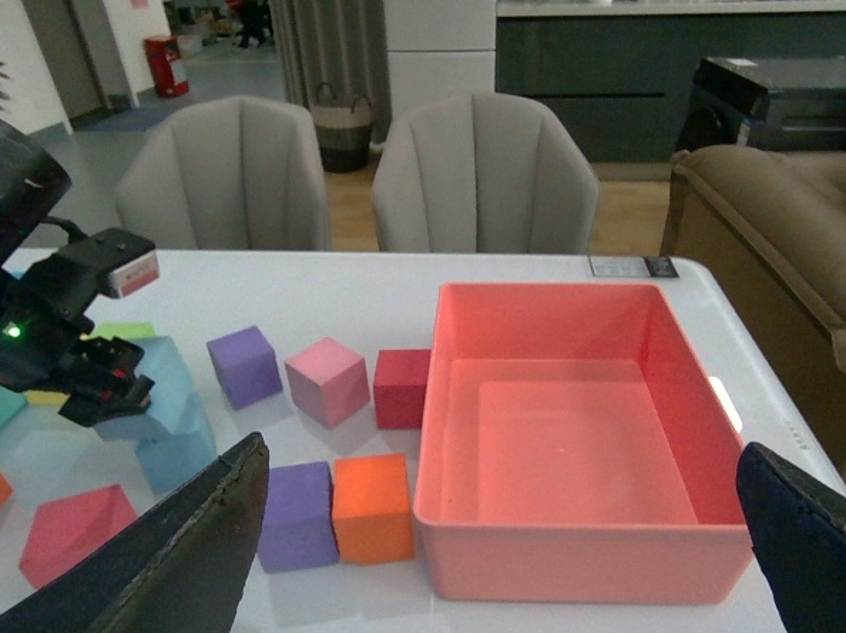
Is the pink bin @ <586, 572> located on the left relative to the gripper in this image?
no

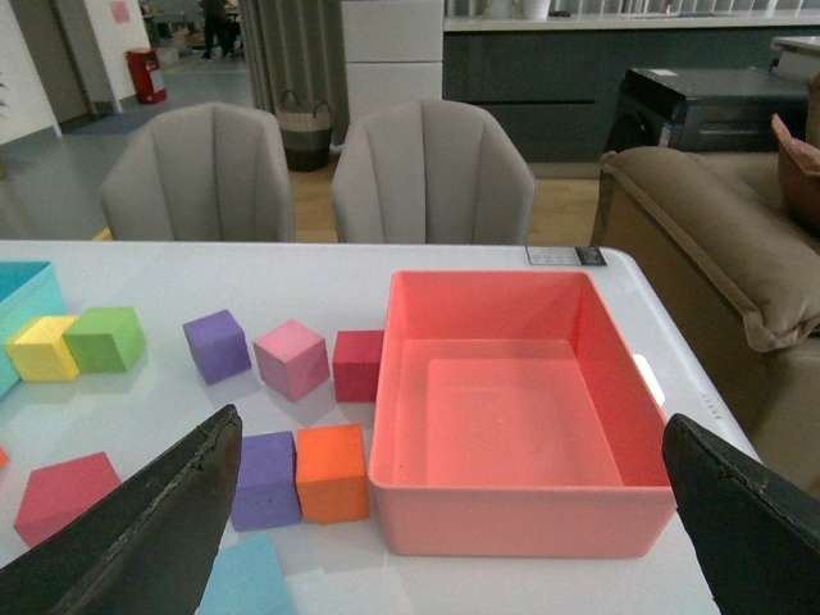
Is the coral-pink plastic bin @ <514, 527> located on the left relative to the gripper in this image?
no

